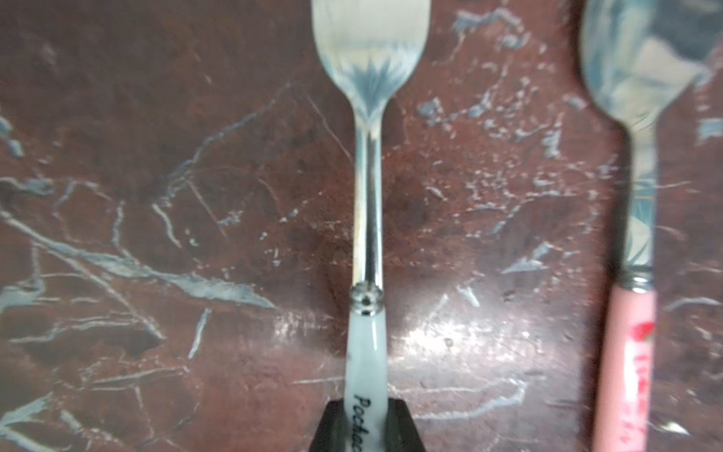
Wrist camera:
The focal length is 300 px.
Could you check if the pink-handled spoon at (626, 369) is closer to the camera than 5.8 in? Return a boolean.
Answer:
True
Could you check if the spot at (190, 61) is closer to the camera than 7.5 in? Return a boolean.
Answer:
True
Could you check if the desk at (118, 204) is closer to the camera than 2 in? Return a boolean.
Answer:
False
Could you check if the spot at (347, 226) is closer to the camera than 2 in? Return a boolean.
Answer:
False
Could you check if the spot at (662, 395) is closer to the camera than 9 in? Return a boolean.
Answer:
True
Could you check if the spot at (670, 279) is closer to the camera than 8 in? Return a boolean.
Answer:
True
